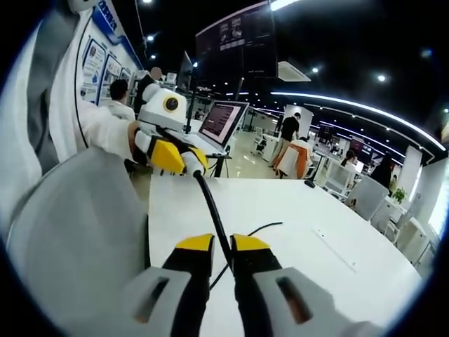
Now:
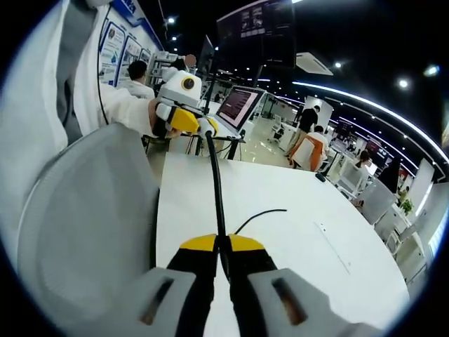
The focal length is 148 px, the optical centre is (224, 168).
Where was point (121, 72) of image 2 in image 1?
[102, 92]
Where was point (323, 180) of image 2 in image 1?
[313, 185]
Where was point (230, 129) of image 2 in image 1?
[215, 146]
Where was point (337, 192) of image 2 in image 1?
[329, 196]
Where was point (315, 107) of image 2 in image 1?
[295, 115]
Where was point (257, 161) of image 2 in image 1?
[242, 175]
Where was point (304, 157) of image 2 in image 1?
[289, 165]
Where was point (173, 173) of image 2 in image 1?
[160, 196]
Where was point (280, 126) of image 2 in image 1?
[262, 137]
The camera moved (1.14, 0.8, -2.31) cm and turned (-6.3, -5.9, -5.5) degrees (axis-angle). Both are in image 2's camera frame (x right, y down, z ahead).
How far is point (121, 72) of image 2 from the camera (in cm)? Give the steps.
Match in image 1: (102, 92)
Lens distortion: too large to triangulate
Estimated depth ≈ 155.8 cm
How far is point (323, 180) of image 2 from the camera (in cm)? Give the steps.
Match in image 1: (313, 185)
Lens distortion: too large to triangulate
Estimated depth ≈ 91.2 cm
